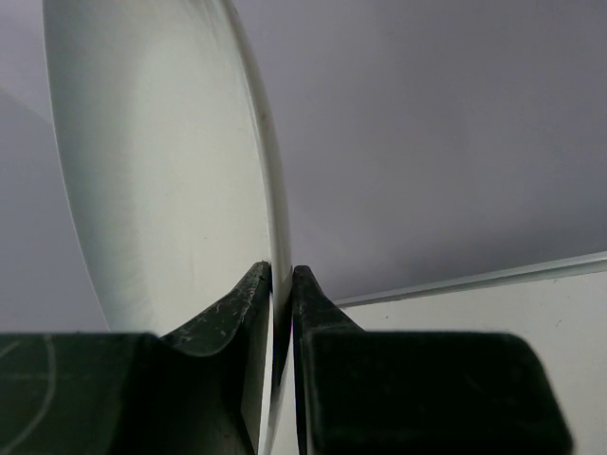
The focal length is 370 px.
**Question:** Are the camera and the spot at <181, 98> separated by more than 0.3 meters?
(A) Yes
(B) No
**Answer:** B

